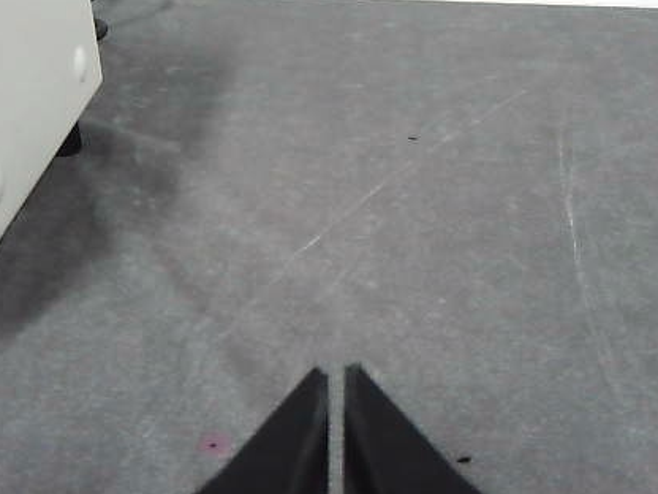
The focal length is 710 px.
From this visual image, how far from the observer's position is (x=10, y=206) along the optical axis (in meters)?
0.302

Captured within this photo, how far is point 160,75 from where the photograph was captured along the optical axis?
51.1 centimetres

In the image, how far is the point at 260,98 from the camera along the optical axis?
1.594ft

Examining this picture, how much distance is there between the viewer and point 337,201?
0.385m

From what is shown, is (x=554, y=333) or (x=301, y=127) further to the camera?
(x=301, y=127)

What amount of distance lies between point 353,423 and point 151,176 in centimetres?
32.2

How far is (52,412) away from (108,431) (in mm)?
23

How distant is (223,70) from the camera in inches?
20.53

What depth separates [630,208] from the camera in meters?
0.392

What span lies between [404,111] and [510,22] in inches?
8.93

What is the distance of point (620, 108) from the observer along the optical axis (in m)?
0.499

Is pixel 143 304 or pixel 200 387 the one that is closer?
pixel 200 387

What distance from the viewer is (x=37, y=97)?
12.66 inches

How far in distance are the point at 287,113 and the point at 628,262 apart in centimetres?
23.2

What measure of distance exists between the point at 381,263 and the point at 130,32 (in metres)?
0.351

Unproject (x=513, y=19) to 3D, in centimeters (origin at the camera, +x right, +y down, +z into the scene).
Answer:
(17.0, -20.9, 65.0)

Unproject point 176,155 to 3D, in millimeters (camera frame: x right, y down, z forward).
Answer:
(-90, -54, 417)

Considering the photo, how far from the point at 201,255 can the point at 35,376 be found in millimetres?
94

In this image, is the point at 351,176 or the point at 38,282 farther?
the point at 351,176

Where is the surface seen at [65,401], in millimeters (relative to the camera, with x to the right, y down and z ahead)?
(-97, 57, 267)

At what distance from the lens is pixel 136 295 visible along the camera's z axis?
31.7cm

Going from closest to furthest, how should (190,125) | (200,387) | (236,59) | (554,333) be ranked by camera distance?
(200,387) < (554,333) < (190,125) < (236,59)

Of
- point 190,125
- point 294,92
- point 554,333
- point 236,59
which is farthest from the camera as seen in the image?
point 236,59
